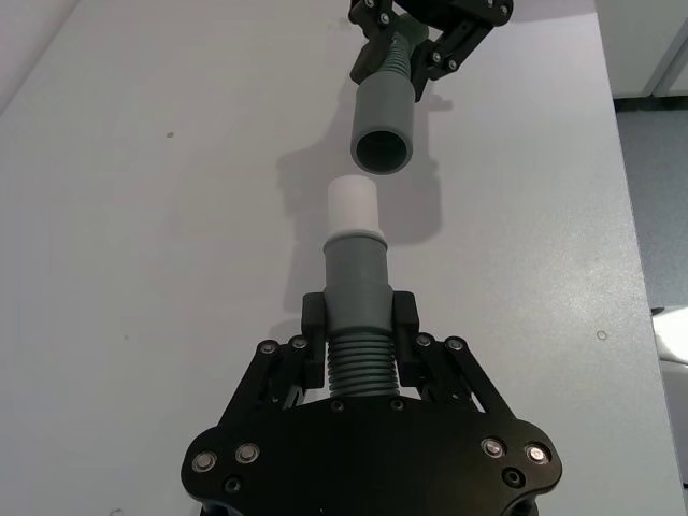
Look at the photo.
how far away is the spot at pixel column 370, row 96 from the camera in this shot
About 19.0 centimetres from the camera.

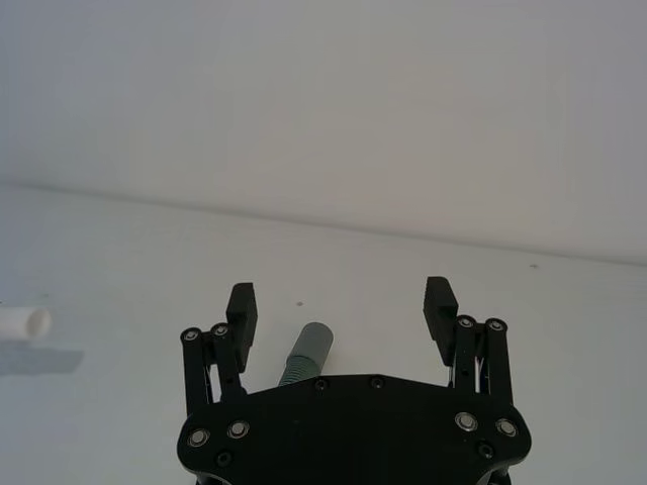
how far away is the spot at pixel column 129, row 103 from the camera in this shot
About 48.3 centimetres from the camera.

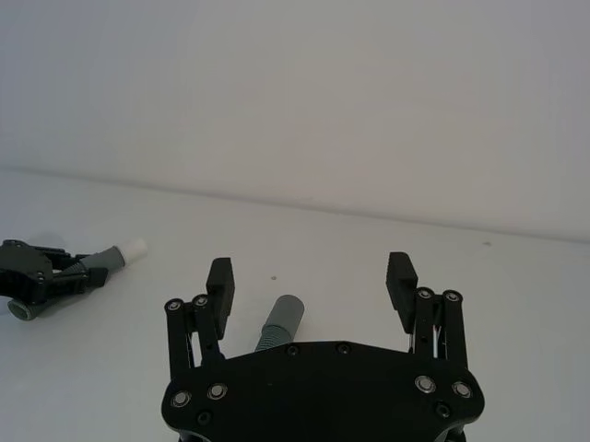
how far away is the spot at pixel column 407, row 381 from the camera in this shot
About 10.6 centimetres from the camera.

